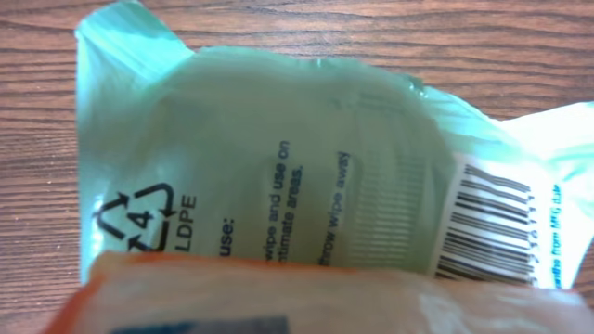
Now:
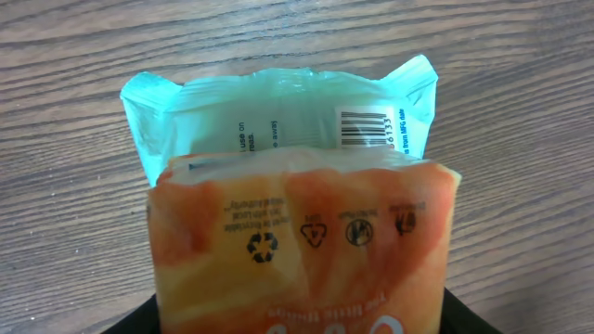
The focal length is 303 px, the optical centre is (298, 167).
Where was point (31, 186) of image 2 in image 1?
[28, 171]
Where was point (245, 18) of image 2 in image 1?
[278, 40]
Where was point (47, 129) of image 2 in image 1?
[60, 115]
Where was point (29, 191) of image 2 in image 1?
[25, 175]
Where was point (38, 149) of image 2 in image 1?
[46, 134]
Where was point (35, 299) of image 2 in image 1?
[0, 293]
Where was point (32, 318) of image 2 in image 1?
out of view
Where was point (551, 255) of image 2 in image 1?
out of view
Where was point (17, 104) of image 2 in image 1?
[37, 86]
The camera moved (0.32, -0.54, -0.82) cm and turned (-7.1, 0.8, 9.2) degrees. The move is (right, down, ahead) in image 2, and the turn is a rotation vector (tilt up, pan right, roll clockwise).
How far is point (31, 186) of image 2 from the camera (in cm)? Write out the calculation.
Match in image 1: (28, 171)
Lens distortion: small
Corrected for the turn = (28, 171) rotated by (7.1, -0.8, -9.2) degrees = (22, 177)
Shift in x = 22 - 31 = -9 px, too small to triangulate
Estimated depth ≈ 17.1 cm
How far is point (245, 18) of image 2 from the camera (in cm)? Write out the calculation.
Match in image 1: (278, 40)
Lens distortion: small
Corrected for the turn = (278, 40) rotated by (7.1, -0.8, -9.2) degrees = (248, -1)
Shift in y = -1 - 18 = -19 px
Pixels from centre = -1 - 167 = -168 px
Depth = (focal length × move down - pixels from centre × move ahead) / shift = (303 × (-0.54) - (-168) × (-0.82)) / (-19) = (-163.62 - 137.76) / (-19) = -301.38 / (-19) = 15.9 cm
